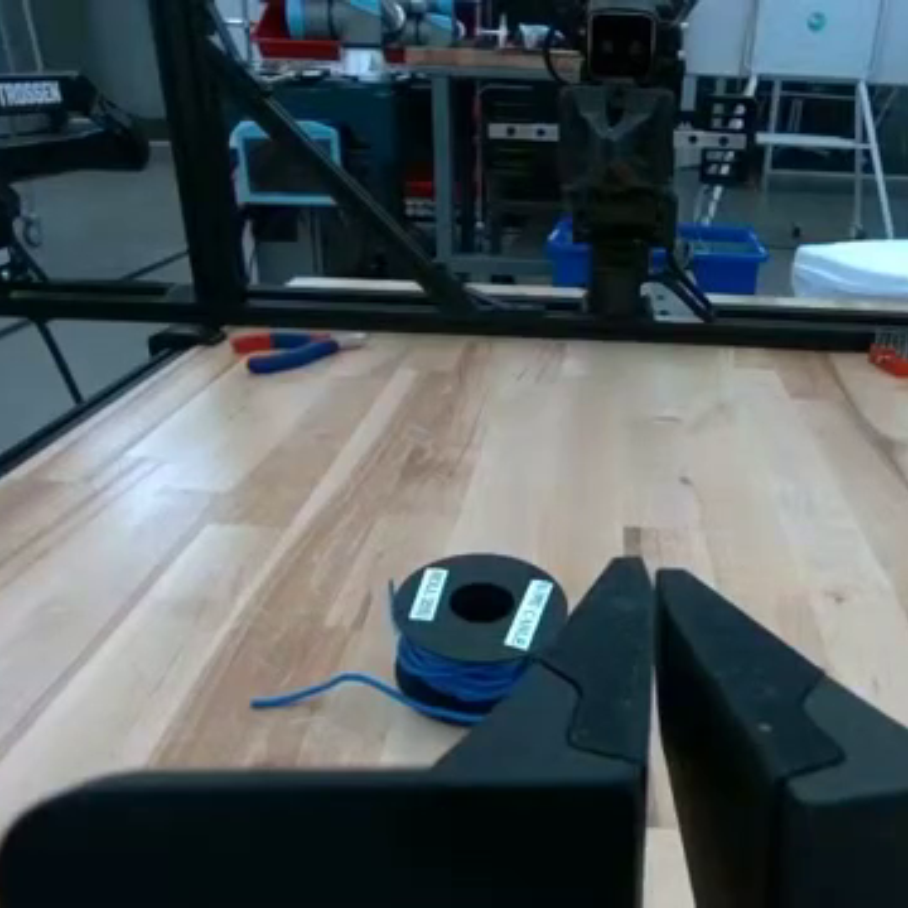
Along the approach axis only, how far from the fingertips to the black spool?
7.6 inches
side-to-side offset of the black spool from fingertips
left by 2.0 inches
